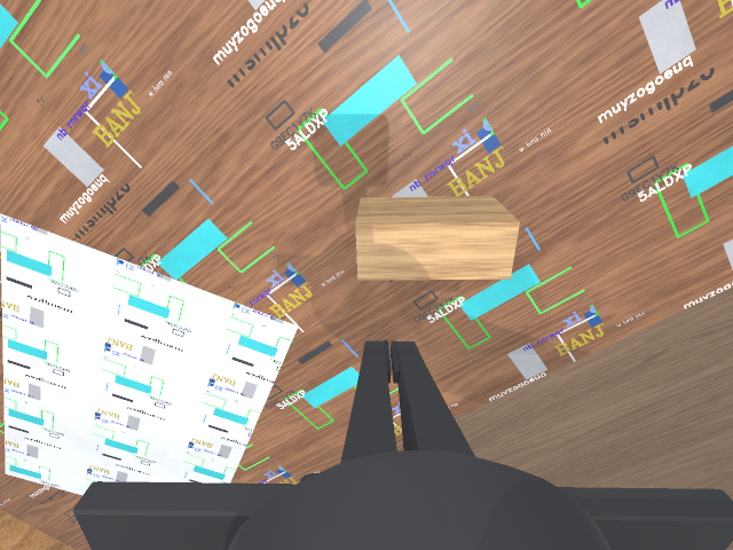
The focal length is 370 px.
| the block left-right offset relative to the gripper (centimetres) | right 2.7 |
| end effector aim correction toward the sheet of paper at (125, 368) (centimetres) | left 20.4, then down 12.1 |
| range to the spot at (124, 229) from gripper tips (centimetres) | 21.6 |
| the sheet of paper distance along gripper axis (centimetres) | 13.9 |
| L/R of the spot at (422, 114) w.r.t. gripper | right |
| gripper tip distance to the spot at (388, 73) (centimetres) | 15.3 |
